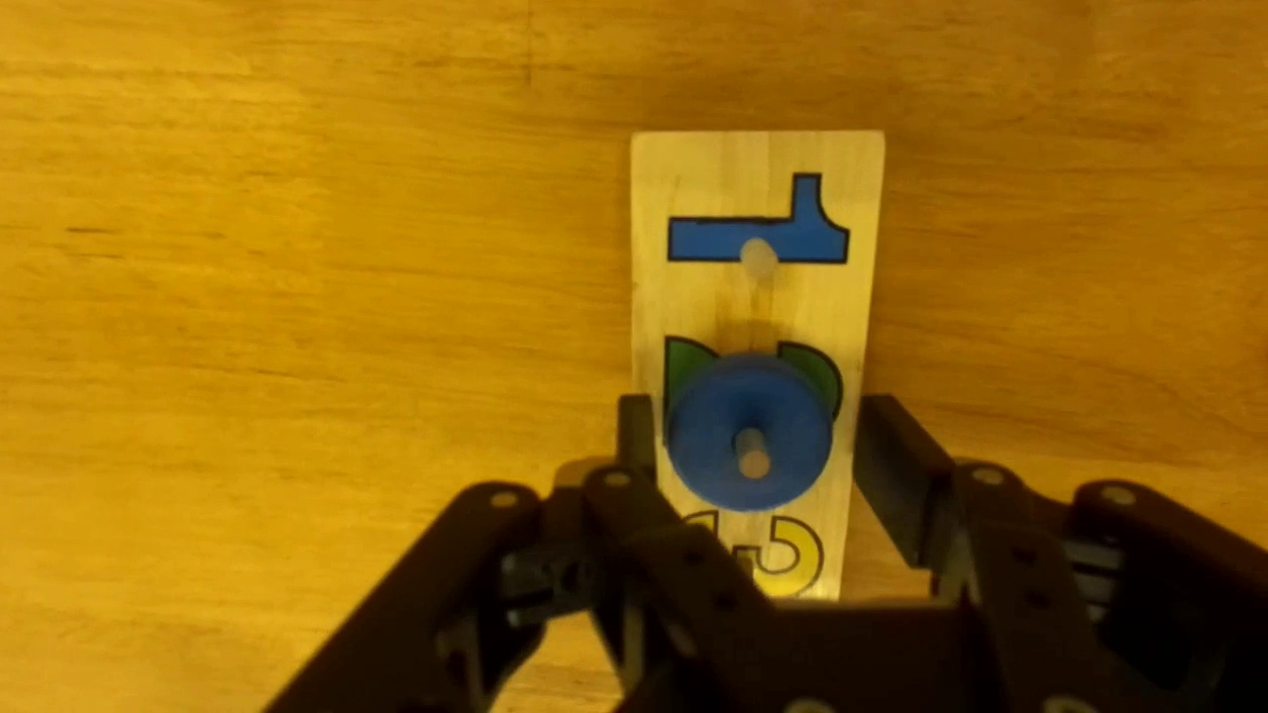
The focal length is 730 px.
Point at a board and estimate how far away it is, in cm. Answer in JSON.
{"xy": [728, 186], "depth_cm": 16.3}
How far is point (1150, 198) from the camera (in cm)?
16.6
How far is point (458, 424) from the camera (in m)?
0.195
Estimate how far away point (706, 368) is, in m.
0.167
